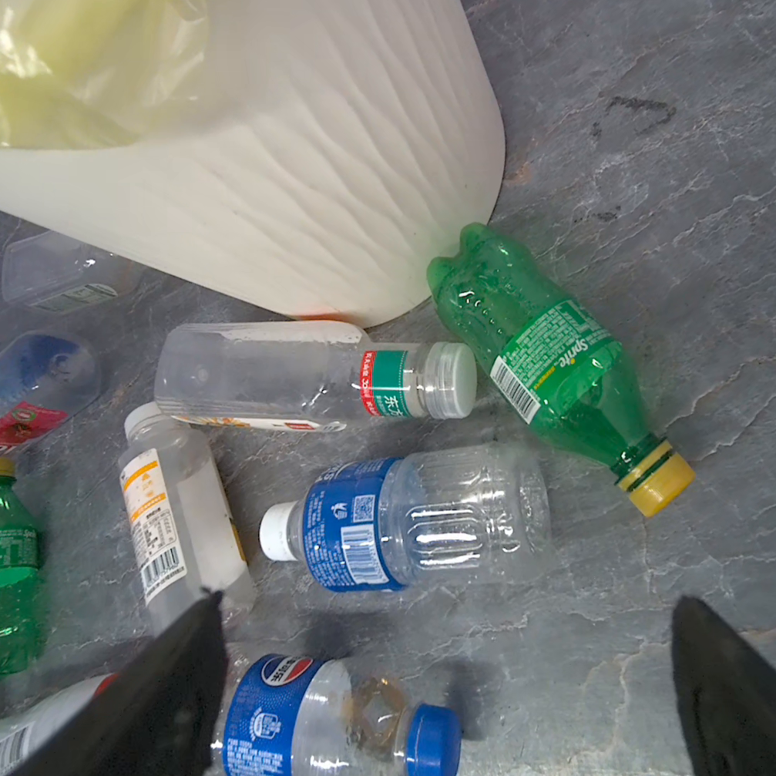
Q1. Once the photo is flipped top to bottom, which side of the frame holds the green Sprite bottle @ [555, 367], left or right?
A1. Right.

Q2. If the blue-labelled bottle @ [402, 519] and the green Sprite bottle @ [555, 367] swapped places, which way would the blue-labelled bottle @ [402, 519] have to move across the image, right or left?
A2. Right.

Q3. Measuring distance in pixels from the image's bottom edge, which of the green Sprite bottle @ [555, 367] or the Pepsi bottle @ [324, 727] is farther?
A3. The green Sprite bottle.

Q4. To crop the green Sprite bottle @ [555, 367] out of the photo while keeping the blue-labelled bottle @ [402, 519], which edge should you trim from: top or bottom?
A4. Top.

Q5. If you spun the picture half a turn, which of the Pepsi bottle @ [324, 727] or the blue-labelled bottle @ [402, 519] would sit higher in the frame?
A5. The Pepsi bottle.

